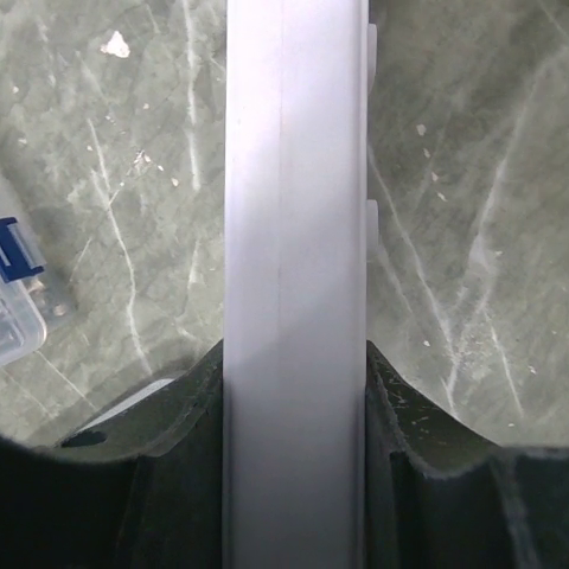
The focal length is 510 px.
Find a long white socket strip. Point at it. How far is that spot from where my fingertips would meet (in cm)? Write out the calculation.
Where the fingertips would meet: at (304, 347), depth ≈ 14.9 cm
Long white socket strip: at (296, 71), depth ≈ 10.5 cm
Forward = object depth - fingertip depth = 10.5 - 14.9 = -4.4 cm
Right of the fingertips ≈ 0.0 cm
Down from the fingertips ≈ -6.2 cm
Total distance = √(forward² + right² + down²) = √((-4.4)² + 0.0² + (-6.2)²) = 7.6 cm
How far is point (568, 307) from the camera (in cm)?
22.8
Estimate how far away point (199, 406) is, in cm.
9.2
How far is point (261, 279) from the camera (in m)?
0.104
